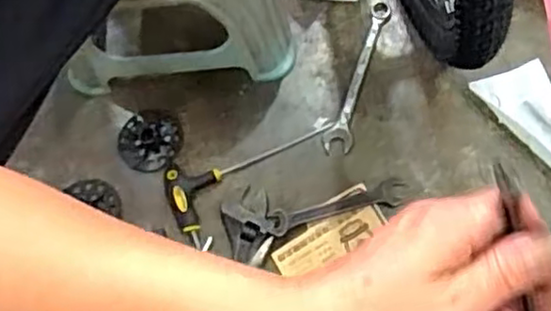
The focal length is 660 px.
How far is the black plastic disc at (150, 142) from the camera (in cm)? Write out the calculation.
Opposite edges: (116, 142), (183, 142)
Actual size parallel to the image plane ≈ 7.9 cm
Size in pixels = 183 − 116 = 67 px
Depth = focal length × actual size / size in pixels = 660 × 7.9 / 67 = 77.8 cm
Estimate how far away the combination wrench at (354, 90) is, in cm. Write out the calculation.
Opposite edges: (376, 2), (330, 155)
Actual size parallel to the image plane ≈ 19.8 cm
Size in pixels = √((376 − 330)² + (155 − 2)²) = 160 px
Depth = focal length × actual size / size in pixels = 660 × 19.8 / 160 = 81.7 cm
